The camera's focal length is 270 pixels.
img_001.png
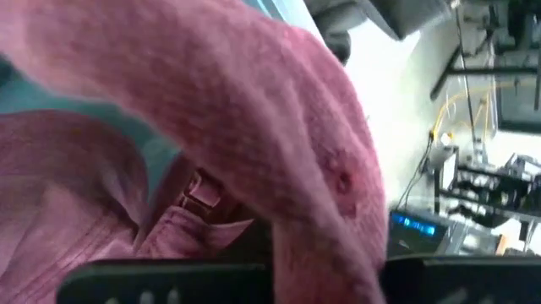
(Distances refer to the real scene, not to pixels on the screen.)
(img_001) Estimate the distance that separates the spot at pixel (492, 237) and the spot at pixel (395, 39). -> around 2.82 m
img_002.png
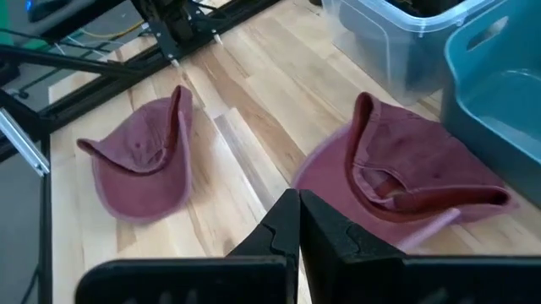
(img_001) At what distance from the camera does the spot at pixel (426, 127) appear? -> around 2.70 m
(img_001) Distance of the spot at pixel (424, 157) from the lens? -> around 2.80 m
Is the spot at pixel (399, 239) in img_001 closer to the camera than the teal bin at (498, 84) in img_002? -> no
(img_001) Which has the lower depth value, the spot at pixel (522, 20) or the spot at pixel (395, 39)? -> the spot at pixel (395, 39)
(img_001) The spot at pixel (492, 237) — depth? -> around 2.30 m
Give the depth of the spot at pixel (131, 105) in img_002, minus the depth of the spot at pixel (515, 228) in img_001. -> -2.04 m
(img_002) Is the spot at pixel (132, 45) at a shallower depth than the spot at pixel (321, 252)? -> no
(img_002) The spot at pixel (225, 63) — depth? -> around 0.56 m
